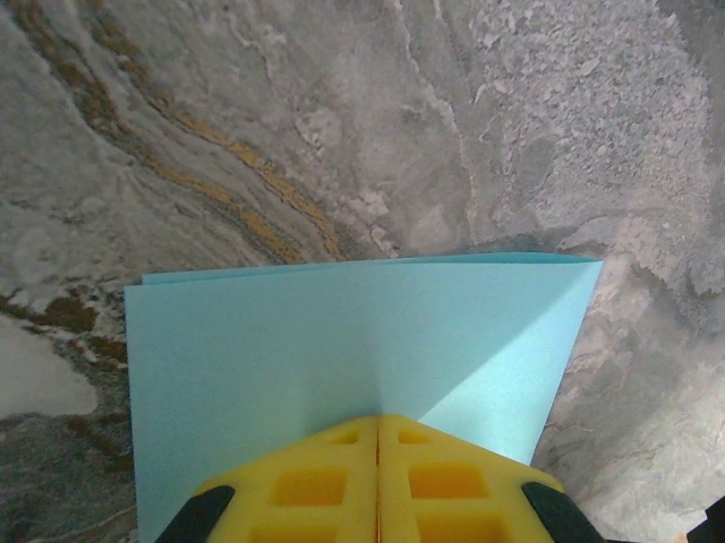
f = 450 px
Does the camera see the spot at column 145, row 524 from a shorter distance than the spot at column 459, row 327? Answer yes or no.
=> yes
how far between the doubled sheet near column 340, row 351 and the spot at column 495, row 484
In mm, please. Number only.
=> 33
How far does the camera sit from the doubled sheet near column 340, row 351 (mm)? Number only.
=> 80
Checking: how far is the spot at column 654, row 29 from my camera right now (mm)? Number only.
=> 99
